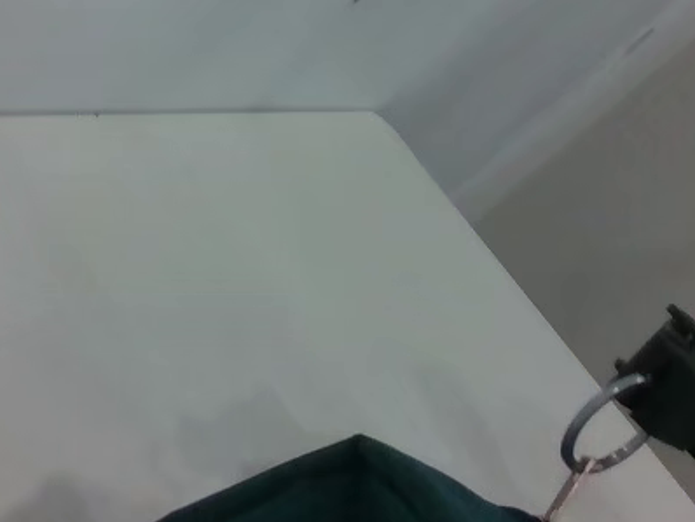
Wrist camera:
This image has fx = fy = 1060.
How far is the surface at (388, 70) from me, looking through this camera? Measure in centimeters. 79
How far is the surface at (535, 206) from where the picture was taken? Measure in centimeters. 166
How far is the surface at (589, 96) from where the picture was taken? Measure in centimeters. 138
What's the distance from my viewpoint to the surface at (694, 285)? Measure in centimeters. 162
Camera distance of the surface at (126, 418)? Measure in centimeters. 45
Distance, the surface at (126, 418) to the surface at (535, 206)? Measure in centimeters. 127
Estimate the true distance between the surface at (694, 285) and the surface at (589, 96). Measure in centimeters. 40
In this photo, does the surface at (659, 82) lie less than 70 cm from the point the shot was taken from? Nope.
